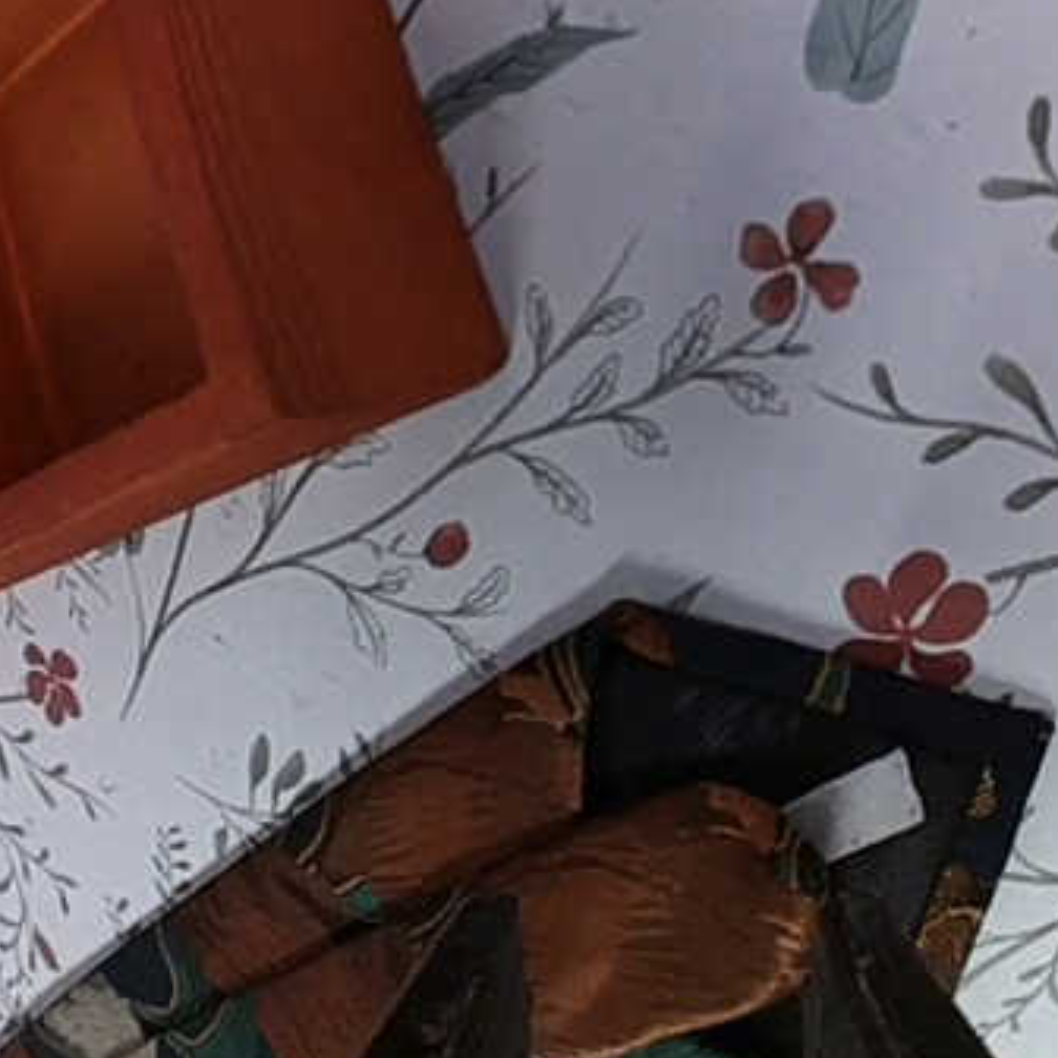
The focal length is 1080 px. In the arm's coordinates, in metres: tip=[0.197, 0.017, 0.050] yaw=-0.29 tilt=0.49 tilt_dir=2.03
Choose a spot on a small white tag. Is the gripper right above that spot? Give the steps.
Small white tag: at (870, 804)
Going straight down, the gripper lands at: (764, 781)
Error right in the picture ≈ 0.013 m
Error up in the picture ≈ -0.001 m
Picture right, in the arm's axes = (cos(yaw), sin(yaw)) = (cos(-0.29), sin(-0.29)) = (0.958, -0.286)
Picture up, in the arm's axes = (-sin(yaw), cos(yaw)) = (0.286, 0.958)
Move = error right · picture right + error up · picture up = 0.013 · (0.958, -0.286) + (-0.001) · (0.286, 0.958) = (0.012, -0.005) m
Goal = tip + move = (0.197, 0.017) + (0.012, -0.005) = (0.209, 0.012) m
Length of the move = √(0.012² + (-0.005)²) = 0.013 m
Lined up (within 0.02 m)? 0.013 < 0.02, so yes
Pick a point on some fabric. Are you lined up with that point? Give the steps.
Fabric: at (609, 785)
Going straight down, the gripper lands at: (764, 781)
Error right in the picture ≈ -0.021 m
Error up in the picture ≈ -0.003 m
Picture right, in the arm's axes = (cos(yaw), sin(yaw)) = (cos(-0.29), sin(-0.29)) = (0.958, -0.286)
Picture up, in the arm's axes = (-sin(yaw), cos(yaw)) = (0.286, 0.958)
Move = error right · picture right + error up · picture up = -0.021 · (0.958, -0.286) + (-0.003) · (0.286, 0.958) = (-0.021, 0.003) m
Goal = tip + move = (0.197, 0.017) + (-0.021, 0.003) = (0.176, 0.020) m
Length of the move = √((-0.021)² + 0.003²) = 0.021 m
Lined up (within 0.02 m)? 0.021 ≥ 0.02, so no
